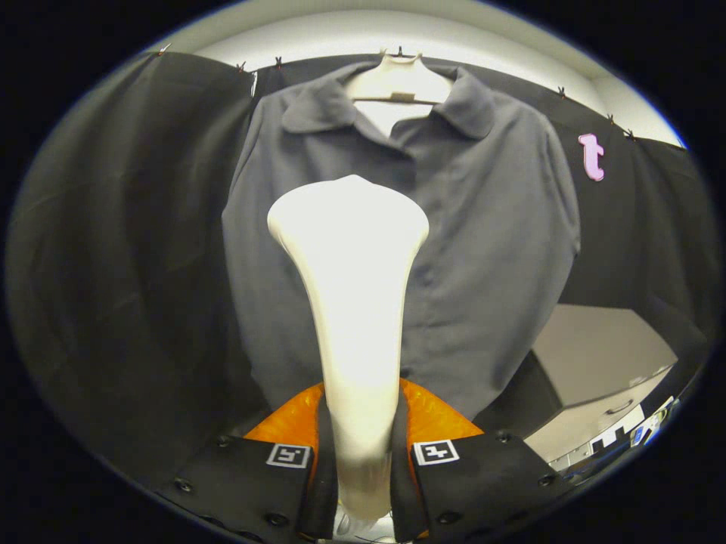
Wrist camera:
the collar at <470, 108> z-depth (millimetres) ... 205
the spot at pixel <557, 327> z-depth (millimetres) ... 373
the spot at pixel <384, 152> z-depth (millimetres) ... 256
